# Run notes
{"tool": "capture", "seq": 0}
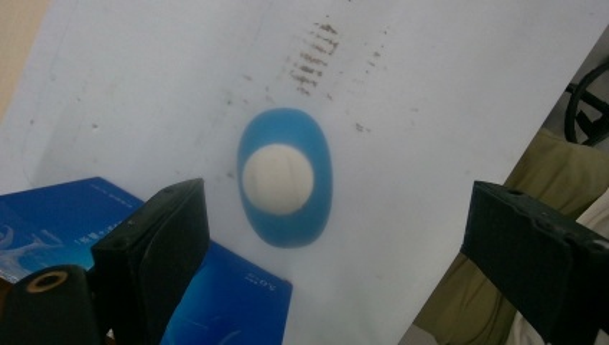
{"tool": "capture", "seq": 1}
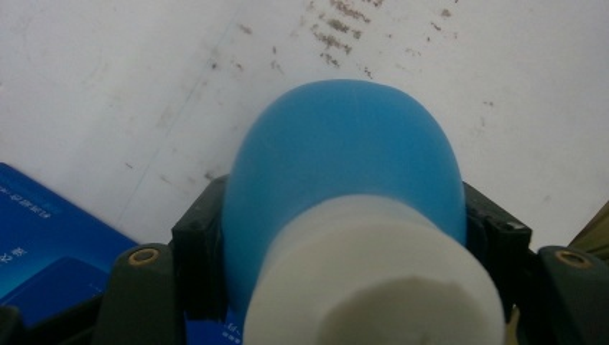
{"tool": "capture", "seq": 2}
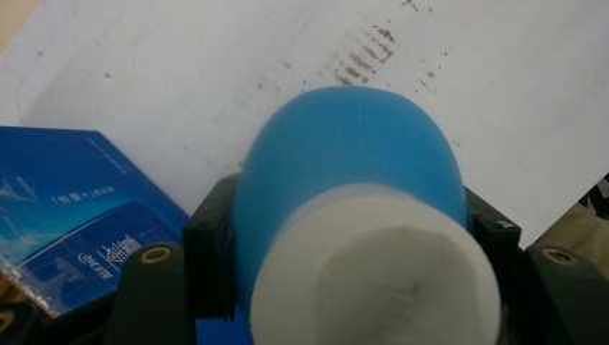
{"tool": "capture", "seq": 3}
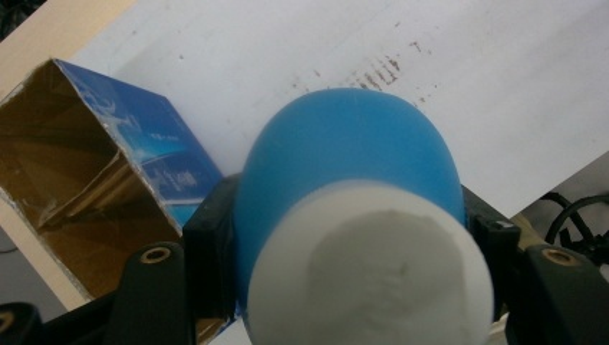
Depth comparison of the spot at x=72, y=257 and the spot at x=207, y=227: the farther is the spot at x=72, y=257.
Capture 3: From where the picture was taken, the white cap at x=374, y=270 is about 0.058 m away.
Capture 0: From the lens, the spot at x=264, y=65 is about 0.319 m away.
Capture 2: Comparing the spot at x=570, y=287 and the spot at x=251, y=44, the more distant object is the spot at x=251, y=44.
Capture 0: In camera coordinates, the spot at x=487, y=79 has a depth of 0.314 m.
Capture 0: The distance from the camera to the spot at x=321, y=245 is 0.342 m.
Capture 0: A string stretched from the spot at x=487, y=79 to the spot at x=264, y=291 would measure 0.308 m.
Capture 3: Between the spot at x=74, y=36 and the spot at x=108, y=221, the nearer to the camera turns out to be the spot at x=108, y=221.
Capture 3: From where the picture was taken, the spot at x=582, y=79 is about 0.369 m away.
